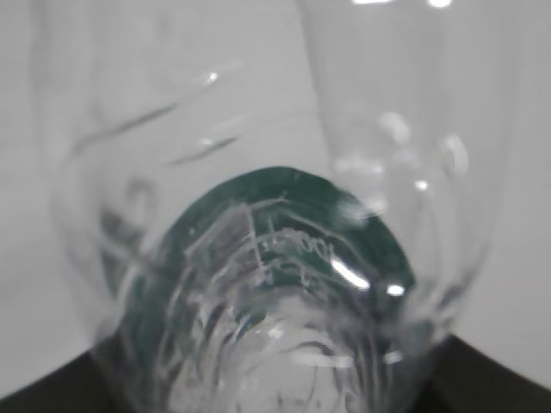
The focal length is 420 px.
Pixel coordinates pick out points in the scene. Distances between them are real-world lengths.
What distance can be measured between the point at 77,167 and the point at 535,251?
1.193 feet

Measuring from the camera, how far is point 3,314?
256 mm

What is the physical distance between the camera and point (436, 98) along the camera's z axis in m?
0.36

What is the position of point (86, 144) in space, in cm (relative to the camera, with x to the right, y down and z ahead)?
(-13.1, -3.2, 29.1)

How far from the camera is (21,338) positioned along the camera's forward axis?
26.2 cm

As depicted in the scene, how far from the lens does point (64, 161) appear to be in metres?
0.28

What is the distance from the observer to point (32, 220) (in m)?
0.27

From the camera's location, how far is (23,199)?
27.0 centimetres

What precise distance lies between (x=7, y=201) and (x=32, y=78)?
83 mm

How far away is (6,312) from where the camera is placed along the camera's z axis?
257 mm

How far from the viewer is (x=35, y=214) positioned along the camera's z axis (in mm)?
274

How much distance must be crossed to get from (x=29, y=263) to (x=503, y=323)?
1.178ft

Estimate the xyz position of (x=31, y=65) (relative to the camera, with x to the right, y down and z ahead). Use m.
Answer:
(-0.162, -0.083, 0.281)

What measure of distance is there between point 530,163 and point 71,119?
14.28 inches

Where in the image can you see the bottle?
(268,284)
